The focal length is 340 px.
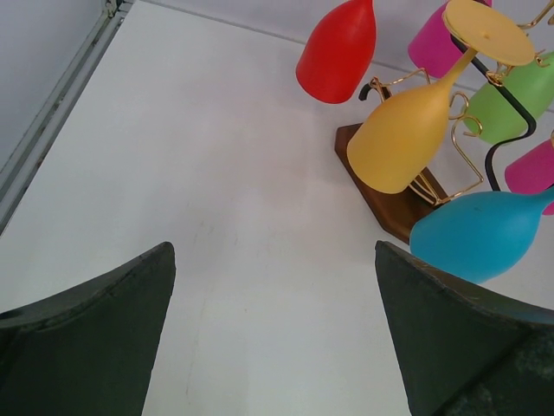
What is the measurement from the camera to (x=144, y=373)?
11.5 centimetres

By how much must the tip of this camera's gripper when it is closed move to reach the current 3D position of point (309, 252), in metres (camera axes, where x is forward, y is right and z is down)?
(0.279, 0.040, 0.037)

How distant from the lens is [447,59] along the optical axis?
484 millimetres

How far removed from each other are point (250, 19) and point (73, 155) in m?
0.43

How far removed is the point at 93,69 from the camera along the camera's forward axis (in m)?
0.51

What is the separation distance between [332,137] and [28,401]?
1.702 ft

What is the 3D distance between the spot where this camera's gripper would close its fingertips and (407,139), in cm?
22.9

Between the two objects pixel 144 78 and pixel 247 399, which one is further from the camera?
pixel 144 78

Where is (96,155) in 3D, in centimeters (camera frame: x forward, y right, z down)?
(42.7, -23.4, -6.8)

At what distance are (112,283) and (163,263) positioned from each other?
3.7 cm

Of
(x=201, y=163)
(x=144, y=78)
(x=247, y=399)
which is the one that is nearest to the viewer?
(x=247, y=399)

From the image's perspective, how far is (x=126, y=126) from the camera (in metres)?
0.46

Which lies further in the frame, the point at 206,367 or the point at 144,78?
the point at 144,78

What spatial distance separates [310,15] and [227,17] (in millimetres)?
160

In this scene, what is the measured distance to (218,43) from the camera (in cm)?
59.8

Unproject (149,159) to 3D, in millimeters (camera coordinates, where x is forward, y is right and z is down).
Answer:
(443, -172, -64)

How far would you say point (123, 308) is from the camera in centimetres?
9.9

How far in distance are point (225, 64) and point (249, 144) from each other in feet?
0.58

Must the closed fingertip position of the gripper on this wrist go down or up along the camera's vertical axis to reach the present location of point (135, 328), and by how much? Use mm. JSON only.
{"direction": "down", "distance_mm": 20}

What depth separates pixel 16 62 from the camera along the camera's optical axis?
0.42 metres

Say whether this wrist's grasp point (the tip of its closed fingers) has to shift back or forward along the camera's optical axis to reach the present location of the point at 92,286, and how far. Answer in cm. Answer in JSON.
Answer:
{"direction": "back", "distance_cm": 5.4}

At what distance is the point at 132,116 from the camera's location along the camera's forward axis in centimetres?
47.2

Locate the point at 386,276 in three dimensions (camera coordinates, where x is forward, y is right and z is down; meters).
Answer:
(0.134, 0.043, 0.027)

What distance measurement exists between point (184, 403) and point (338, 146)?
39.6 centimetres

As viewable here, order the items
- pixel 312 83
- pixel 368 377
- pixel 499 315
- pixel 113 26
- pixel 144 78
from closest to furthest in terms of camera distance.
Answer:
pixel 499 315, pixel 368 377, pixel 312 83, pixel 144 78, pixel 113 26

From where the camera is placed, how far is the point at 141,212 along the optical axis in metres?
0.40

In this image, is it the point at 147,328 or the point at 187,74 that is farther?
the point at 187,74
